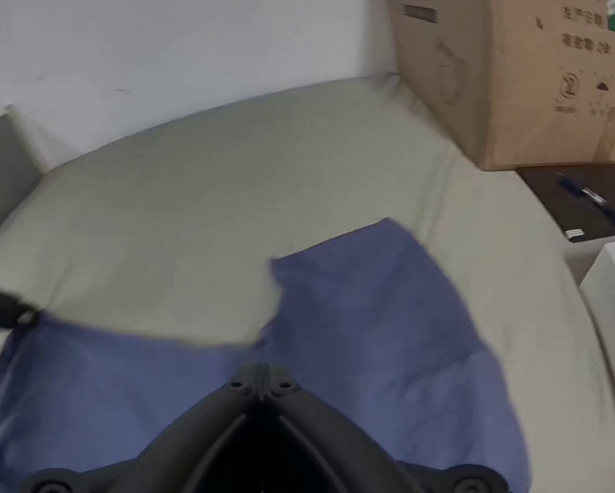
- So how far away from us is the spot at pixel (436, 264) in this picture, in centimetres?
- 31.6 cm or so.
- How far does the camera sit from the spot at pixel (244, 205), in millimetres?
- Looks like 453 mm.
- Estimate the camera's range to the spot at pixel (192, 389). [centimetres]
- About 25.7 cm from the camera.
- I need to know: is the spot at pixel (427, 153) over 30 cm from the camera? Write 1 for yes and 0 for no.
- 1
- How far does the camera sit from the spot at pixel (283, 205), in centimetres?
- Estimated at 43.4 cm.
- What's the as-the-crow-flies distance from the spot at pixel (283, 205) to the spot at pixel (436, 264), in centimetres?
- I get 22.5 cm.
